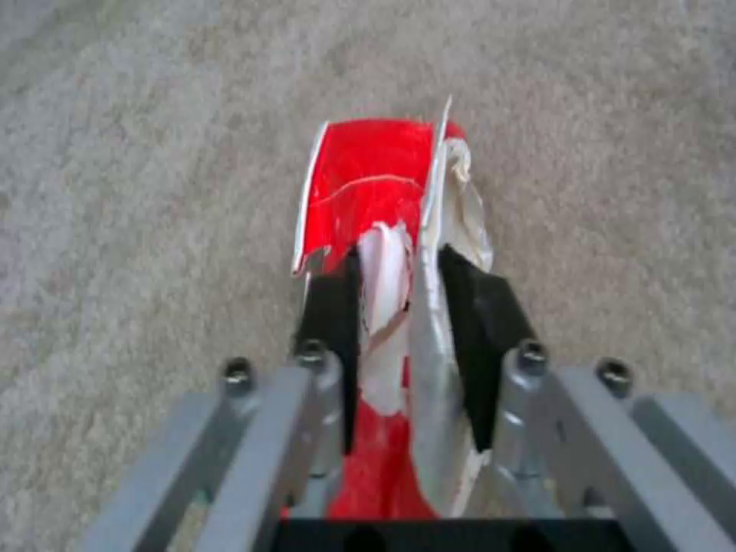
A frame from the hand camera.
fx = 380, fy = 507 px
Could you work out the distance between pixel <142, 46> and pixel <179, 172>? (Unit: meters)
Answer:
0.078 m.
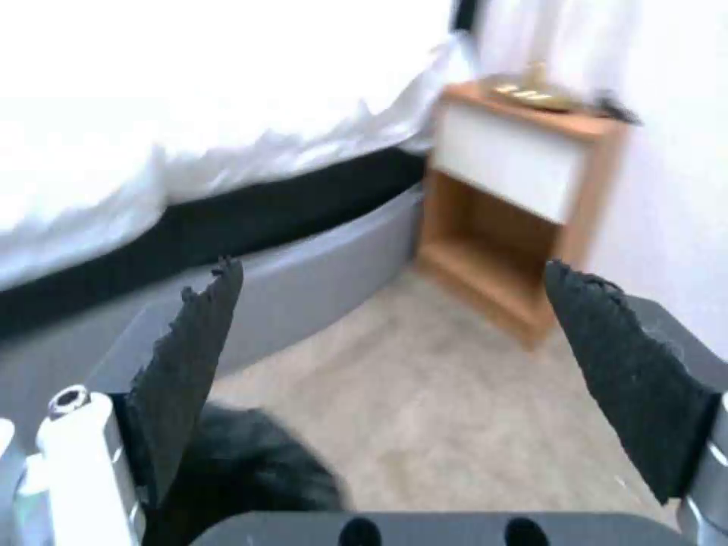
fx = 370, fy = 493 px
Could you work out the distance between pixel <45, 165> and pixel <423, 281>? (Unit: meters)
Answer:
0.914 m.
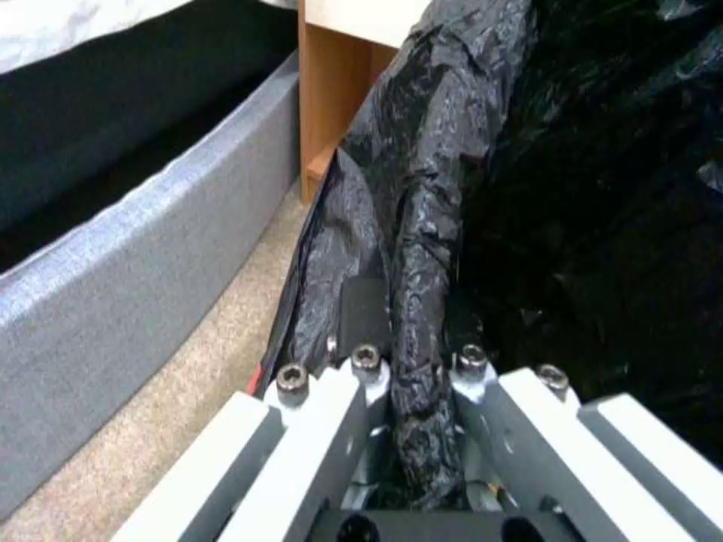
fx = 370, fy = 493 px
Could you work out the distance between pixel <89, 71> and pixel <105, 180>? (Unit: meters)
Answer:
0.086 m.
